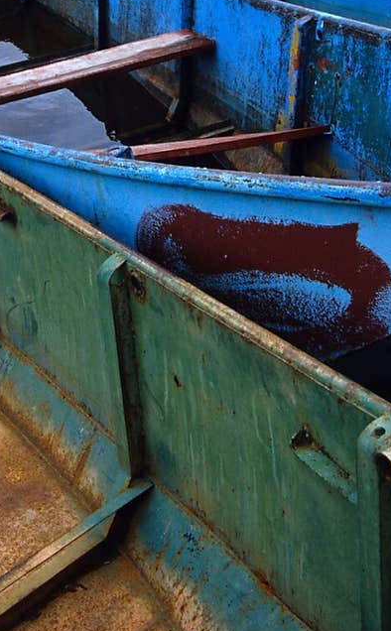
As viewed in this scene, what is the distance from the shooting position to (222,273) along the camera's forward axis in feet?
14.7

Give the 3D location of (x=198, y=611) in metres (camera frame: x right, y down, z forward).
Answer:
(0.01, 1.03, 3.67)

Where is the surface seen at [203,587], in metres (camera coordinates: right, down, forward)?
(0.03, 0.95, 3.68)

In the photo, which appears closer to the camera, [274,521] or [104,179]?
[274,521]

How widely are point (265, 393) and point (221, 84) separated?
4375 mm

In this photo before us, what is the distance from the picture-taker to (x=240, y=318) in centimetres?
318

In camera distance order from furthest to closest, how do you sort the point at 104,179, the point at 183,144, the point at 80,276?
the point at 183,144 > the point at 104,179 > the point at 80,276

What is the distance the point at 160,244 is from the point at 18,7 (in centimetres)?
661

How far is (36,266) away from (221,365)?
1331 mm

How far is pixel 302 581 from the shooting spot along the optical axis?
130 inches

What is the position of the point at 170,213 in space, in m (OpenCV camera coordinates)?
(-0.12, -0.47, 4.51)

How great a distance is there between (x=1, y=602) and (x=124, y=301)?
1.16 m

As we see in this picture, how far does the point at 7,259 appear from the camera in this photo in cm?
453

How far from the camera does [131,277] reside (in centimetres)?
361

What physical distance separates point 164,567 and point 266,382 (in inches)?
43.0

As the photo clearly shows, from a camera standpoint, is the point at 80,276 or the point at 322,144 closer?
the point at 80,276

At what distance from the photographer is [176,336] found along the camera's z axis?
3.48 meters

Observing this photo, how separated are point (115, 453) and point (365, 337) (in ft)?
3.68

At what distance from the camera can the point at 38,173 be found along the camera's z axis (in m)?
5.08

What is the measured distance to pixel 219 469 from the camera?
11.6 feet

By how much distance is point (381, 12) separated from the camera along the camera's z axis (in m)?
7.44

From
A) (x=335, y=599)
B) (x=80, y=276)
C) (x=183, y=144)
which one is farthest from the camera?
(x=183, y=144)

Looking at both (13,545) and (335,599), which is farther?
(13,545)
